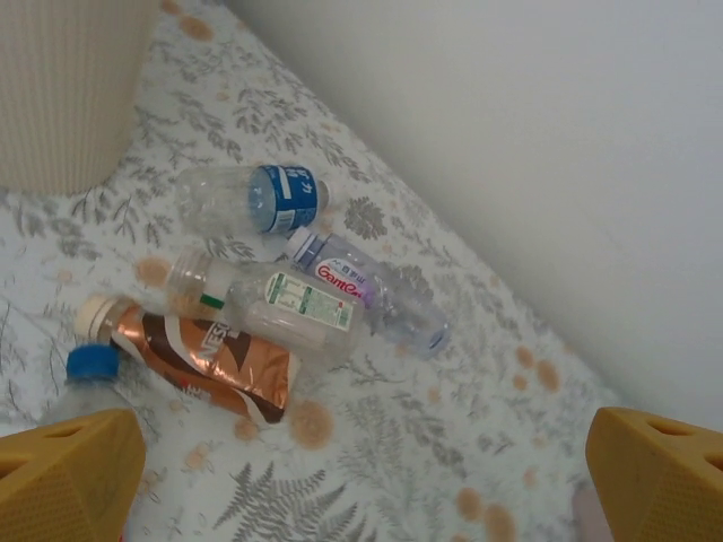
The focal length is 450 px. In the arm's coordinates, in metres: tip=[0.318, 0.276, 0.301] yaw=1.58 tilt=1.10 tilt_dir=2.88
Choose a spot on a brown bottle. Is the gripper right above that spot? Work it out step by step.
Brown bottle: at (240, 372)
Where the gripper would land: (172, 515)
Error right in the picture ≈ 0.020 m
Error up in the picture ≈ 0.088 m
Picture right, in the arm's axes = (cos(yaw), sin(yaw)) = (cos(1.58), sin(1.58)) = (-0.009, 1.000)
Picture up, in the arm's axes = (-sin(yaw), cos(yaw)) = (-1.000, -0.009)
Move = error right * picture right + error up * picture up = 0.020 * (-0.009, 1.000) + 0.088 * (-1.000, -0.009) = (-0.088, 0.019) m
Goal = tip + move = (0.318, 0.276) + (-0.088, 0.019) = (0.230, 0.295) m
Length of the move = sqrt((-0.088)^2 + 0.019^2) = 0.090 m
Lined up (within 0.02 m)? 0.090 >= 0.02, so no
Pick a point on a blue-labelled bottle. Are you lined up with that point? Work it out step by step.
Blue-labelled bottle: at (234, 200)
Where the gripper would land: (172, 515)
Error right in the picture ≈ -0.008 m (as if seen from straight overhead; perspective puts the point's pixel right of the landing spot)
Error up in the picture ≈ 0.244 m
Picture right, in the arm's axes = (cos(yaw), sin(yaw)) = (cos(1.58), sin(1.58)) = (-0.009, 1.000)
Picture up, in the arm's axes = (-sin(yaw), cos(yaw)) = (-1.000, -0.009)
Move = error right * picture right + error up * picture up = -0.008 * (-0.009, 1.000) + 0.244 * (-1.000, -0.009) = (-0.244, -0.010) m
Goal = tip + move = (0.318, 0.276) + (-0.244, -0.010) = (0.074, 0.266) m
Length of the move = sqrt((-0.244)^2 + (-0.010)^2) = 0.244 m
Lined up (within 0.02 m)? 0.244 >= 0.02, so no
